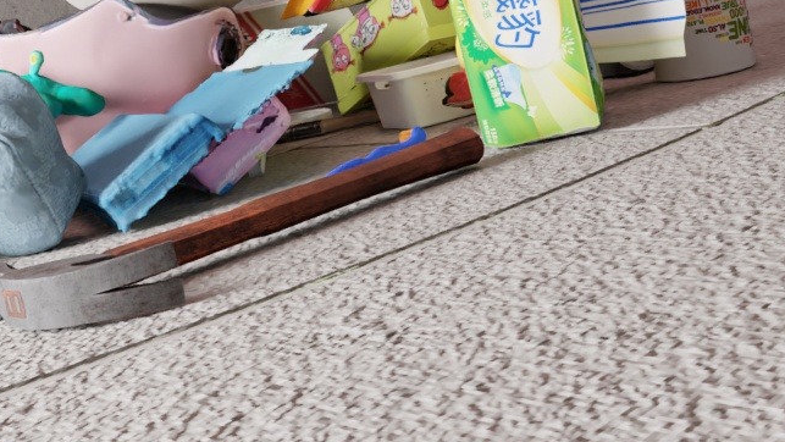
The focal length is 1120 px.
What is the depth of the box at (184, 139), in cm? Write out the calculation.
Opposite edges: (112, 222), (311, 61)
True span ~ 18.9 cm
Apparent span = sqrt((311 - 112)**2 + (222 - 61)**2) = 256 px
Depth = focal length * true span / apparent span = 1120 * 18.9 / 256 = 82.7 cm
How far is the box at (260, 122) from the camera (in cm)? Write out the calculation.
Opposite edges: (284, 28), (221, 193)
True span ~ 14.1 cm
Apparent span = sqrt((284 - 221)**2 + (193 - 28)**2) = 177 px
Depth = focal length * true span / apparent span = 1120 * 14.1 / 177 = 89.2 cm
